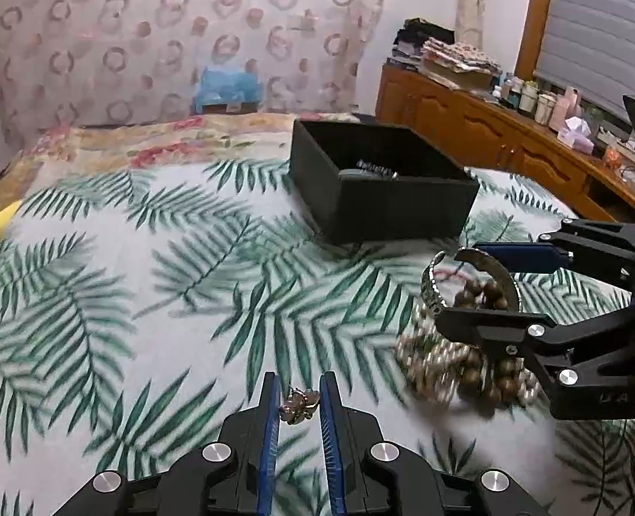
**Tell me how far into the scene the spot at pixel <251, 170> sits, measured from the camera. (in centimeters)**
34.8 centimeters

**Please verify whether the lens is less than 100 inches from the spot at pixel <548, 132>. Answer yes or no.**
Yes

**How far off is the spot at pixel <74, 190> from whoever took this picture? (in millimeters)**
293 millimeters

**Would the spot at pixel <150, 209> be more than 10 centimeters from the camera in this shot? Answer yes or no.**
Yes

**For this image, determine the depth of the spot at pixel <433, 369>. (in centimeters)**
17.3 centimeters

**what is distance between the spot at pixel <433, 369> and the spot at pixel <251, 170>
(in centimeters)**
25.9 centimeters

